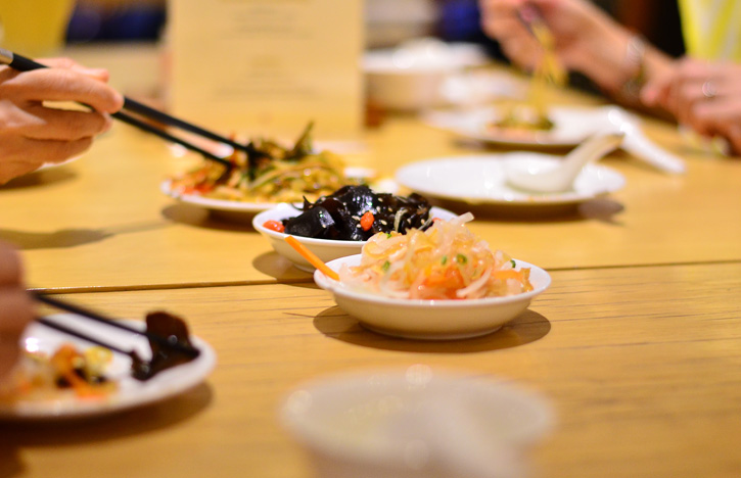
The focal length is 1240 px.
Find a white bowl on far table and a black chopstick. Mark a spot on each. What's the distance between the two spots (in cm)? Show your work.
White bowl on far table: at (312, 243), depth ~ 70.8 cm
Black chopstick: at (112, 323), depth ~ 56.4 cm
Difference in the image plane ~ 9.2 cm
Depth difference = 70.8 - 56.4 = 14.4 cm
Total distance = sqrt(difference in the image plane**2 + depth difference**2) = sqrt(9.2**2 + 14.4**2) = 17.1 cm
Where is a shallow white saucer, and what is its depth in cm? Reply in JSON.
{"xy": [494, 180], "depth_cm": 101.4}
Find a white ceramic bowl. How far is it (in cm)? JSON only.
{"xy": [430, 309], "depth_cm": 60.3}
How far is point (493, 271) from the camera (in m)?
0.627
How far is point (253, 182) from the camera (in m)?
0.883
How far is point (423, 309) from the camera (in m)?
0.604
